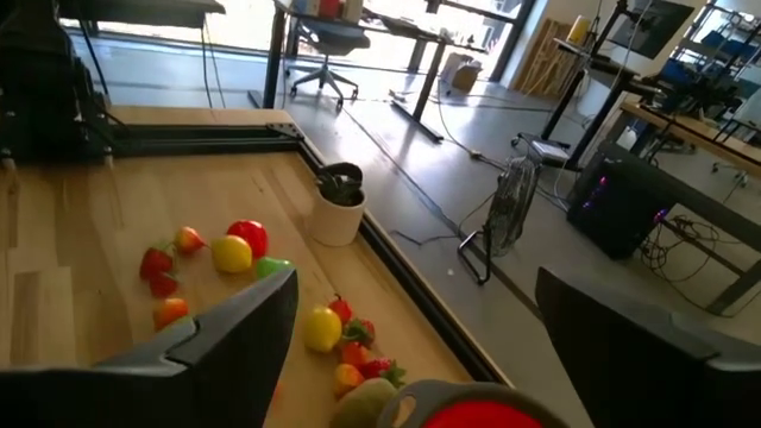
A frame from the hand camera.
[request] The red toy strawberry located at 339,307 is the target. Which way does the red strainer located at 473,404 have to move in the image to reach it, right or left?
[reply] left
[request] Judging by the image, which way, down or up, should the red toy strawberry located at 339,307 go to reach the red strainer located at 473,404?
[reply] down
